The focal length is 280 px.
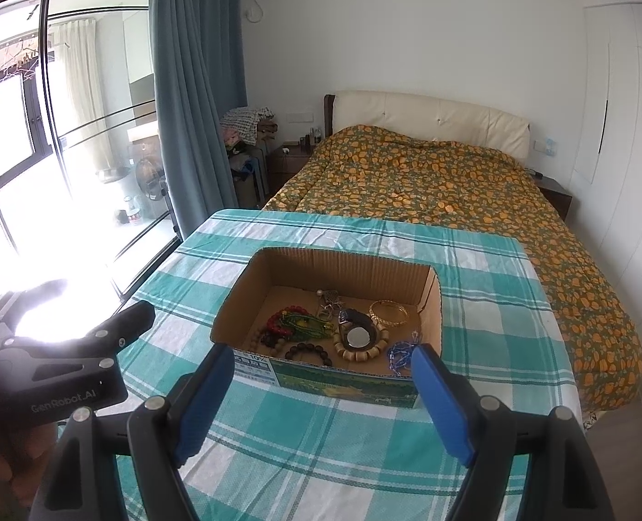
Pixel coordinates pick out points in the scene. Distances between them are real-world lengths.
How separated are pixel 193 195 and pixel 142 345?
1548mm

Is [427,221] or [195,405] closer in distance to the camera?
[195,405]

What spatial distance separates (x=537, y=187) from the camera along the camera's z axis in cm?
158.0

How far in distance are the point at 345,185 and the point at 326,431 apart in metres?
1.496

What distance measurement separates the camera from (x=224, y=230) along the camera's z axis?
71.4cm

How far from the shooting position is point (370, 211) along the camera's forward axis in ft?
4.471

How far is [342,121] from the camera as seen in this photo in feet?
6.937

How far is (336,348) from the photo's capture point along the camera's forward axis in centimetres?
39.8

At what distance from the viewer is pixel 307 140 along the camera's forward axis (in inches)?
95.35

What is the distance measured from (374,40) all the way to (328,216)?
1992 millimetres

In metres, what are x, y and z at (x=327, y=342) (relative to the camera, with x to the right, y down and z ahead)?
(0.009, 0.126, 0.421)

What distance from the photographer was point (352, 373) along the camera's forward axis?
291mm

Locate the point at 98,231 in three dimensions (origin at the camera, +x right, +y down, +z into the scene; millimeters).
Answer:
(-2273, -313, 2200)

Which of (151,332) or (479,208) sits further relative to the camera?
(479,208)

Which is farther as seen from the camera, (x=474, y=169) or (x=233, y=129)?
(x=233, y=129)

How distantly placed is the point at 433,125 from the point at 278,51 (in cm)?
148.6

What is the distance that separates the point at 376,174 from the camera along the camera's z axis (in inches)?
68.88

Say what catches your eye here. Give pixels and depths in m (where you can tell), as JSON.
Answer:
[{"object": "gold bangle", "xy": [389, 313]}, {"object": "orange-patterned cover", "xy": [442, 185], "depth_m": 1.609}, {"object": "open cardboard box", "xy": [240, 296], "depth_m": 0.424}, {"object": "watch", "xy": [359, 340], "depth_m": 0.403}, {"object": "green-and-white checked tablecloth", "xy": [477, 299], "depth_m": 0.469}, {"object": "dark bead bracelet", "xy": [308, 352]}]
